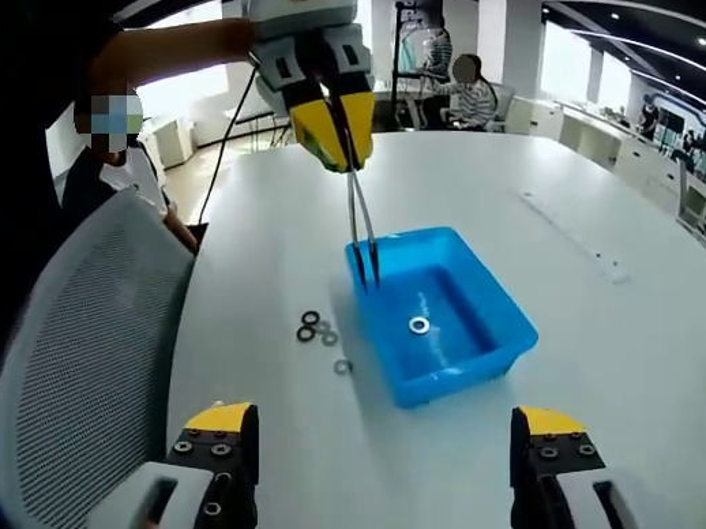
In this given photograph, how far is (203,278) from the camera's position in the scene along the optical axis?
1.151ft

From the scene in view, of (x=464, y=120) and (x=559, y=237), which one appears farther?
(x=464, y=120)

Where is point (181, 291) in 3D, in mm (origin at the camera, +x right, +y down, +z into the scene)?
(-241, 33, 352)

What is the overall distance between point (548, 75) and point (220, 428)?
5353 millimetres

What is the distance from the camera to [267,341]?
0.881 feet

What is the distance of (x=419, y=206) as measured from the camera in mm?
453

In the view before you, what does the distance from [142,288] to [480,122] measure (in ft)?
7.999

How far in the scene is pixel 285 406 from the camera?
0.215 metres

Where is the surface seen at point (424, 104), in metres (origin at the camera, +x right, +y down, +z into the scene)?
(0.587, -1.426, 2.208)

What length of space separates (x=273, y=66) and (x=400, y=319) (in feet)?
0.801

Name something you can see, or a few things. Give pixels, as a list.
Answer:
- tweezers (357, 250)
- office chair (81, 382)

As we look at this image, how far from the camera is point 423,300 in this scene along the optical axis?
29.3cm

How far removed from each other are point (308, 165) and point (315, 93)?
51.2 cm

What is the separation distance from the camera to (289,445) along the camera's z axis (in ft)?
0.617

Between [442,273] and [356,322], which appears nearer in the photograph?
[356,322]

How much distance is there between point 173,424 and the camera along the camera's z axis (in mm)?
196

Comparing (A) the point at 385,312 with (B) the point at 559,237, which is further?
(B) the point at 559,237

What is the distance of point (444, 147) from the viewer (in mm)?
707
